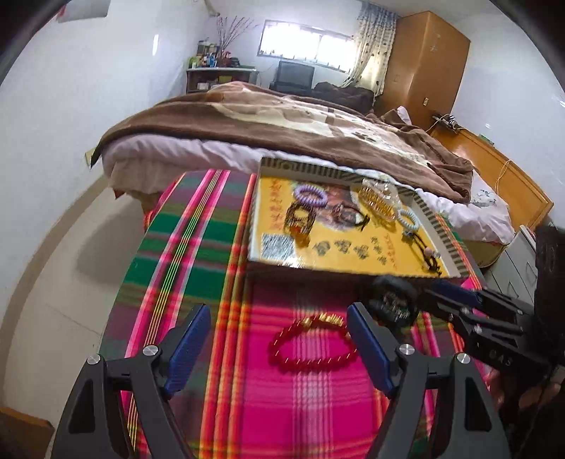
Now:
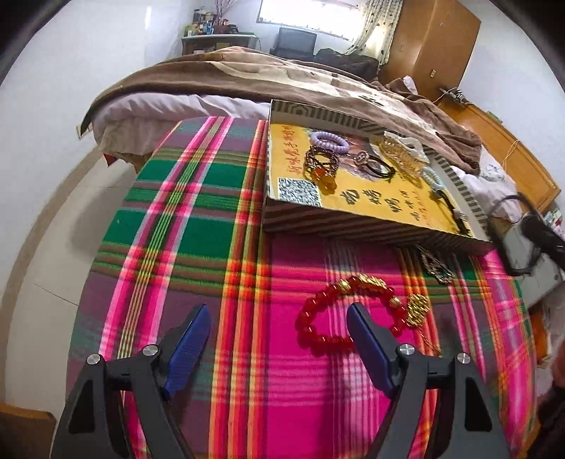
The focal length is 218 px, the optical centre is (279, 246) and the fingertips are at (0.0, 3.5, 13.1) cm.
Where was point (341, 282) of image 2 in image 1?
[303, 320]
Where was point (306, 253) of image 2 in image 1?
[279, 297]
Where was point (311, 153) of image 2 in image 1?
[292, 209]
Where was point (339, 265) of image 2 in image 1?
[306, 306]
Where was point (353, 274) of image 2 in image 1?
[316, 313]
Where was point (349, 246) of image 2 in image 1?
[316, 291]
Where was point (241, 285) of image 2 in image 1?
[229, 320]
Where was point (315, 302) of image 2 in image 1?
[282, 334]
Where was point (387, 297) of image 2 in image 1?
[344, 332]
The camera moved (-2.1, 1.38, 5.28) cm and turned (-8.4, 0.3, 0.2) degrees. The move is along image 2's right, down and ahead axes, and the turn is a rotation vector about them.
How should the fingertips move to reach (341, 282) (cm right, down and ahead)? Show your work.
Same point in image 1: (303, 320)
Lens distortion: small
With the camera's turn undone = (303, 320) rotated by (8.4, -0.3, -0.2) degrees = (301, 286)
Disparity in x = 301 - 341 = -40 px
Pixels from centre = 301 - 279 = 22 px
Depth = (focal length × move right - pixels from centre × move ahead) / disparity = (218 × (-2.1) - 22 × 5.28) / (-40) = (-457.8 - 116.16) / (-40) = -573.96 / (-40) = 14.3 cm
Right of the camera ≈ 4.2 cm
Down from the camera ≈ 2.5 cm
From the fingertips = (right, down, depth) - fingertips = (4.2, 2.5, 14.3) - (0.0, 3.5, 13.1) = (4.2, -1.0, 1.2) cm
Is that point where the fingertips would close? maybe
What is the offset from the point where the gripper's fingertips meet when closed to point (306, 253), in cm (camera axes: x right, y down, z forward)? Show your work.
Same point in image 1: (279, 297)
Lens distortion: small
With the camera's turn undone = (279, 297) rotated by (8.4, -0.3, -0.2) degrees = (278, 264)
Disparity in x = 278 - 306 = -28 px
Pixels from centre = 278 - 279 = -1 px
Depth = (focal length × move right - pixels from centre × move ahead) / disparity = (218 × (-2.1) - (-1) × 5.28) / (-28) = (-457.8 - (-5.28)) / (-28) = -452.52 / (-28) = 16.2 cm
Right of the camera = (x - centre x) × depth / focal length = (306 - 279) × 16.2 / 218 = 2.0 cm
Down from the camera = (y - centre y) × depth / focal length = (253 - 246) × 16.2 / 218 = 0.5 cm
From the fingertips = (right, down, depth) - fingertips = (2.0, 0.5, 16.2) - (0.0, 3.5, 13.1) = (2.0, -3.0, 3.1) cm
Is that point where the fingertips would close? no
